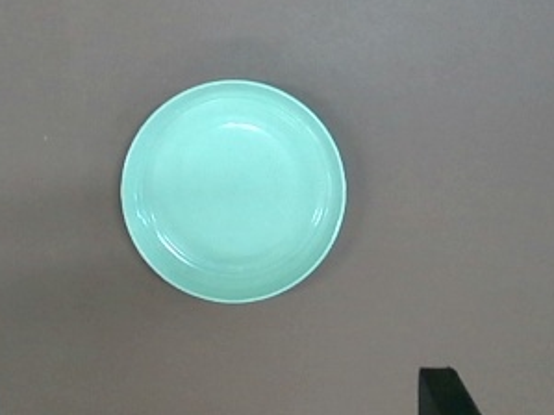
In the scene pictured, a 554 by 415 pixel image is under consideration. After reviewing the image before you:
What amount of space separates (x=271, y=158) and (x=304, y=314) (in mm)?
148

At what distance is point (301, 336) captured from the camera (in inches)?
26.86

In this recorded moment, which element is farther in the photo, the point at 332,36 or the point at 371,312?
the point at 371,312

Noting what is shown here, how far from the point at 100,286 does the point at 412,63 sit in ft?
1.15

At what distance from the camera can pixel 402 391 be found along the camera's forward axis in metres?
0.69

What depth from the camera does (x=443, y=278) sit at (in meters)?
0.68

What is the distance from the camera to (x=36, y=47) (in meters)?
0.63

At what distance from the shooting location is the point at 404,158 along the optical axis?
656 millimetres

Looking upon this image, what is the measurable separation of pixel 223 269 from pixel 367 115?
7.55 inches

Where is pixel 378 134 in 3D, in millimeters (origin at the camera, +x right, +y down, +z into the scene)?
(92, -67, 652)

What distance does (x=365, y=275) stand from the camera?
673 millimetres

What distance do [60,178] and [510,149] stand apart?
412 millimetres

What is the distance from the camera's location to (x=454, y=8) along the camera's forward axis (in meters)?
0.63

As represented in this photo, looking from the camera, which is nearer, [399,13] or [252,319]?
[399,13]

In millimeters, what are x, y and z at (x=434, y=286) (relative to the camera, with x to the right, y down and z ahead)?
(144, 71, 676)

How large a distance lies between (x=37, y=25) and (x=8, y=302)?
0.26 meters

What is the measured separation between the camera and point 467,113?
2.134 feet

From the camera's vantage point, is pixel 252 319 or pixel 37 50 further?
pixel 252 319

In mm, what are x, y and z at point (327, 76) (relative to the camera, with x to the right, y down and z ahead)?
(45, -119, 642)

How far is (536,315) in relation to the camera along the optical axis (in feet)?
2.24

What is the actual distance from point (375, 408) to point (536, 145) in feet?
0.94
